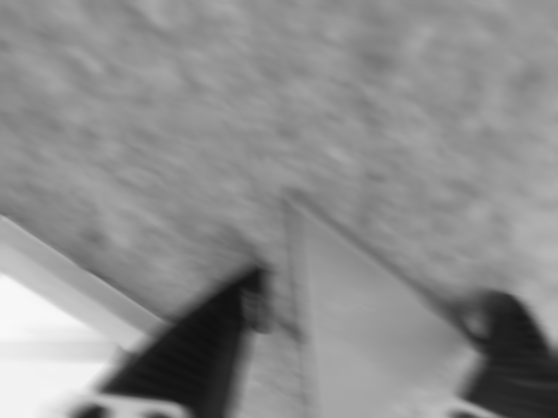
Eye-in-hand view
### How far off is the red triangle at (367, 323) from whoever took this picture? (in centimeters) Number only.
10.6

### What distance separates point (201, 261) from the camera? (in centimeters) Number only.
11.3

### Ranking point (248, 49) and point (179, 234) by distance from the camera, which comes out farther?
point (179, 234)

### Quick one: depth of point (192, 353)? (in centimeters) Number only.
8.8

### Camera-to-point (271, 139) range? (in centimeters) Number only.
9.4

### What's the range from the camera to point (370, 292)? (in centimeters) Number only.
10.2

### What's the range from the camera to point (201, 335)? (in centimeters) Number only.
9.3

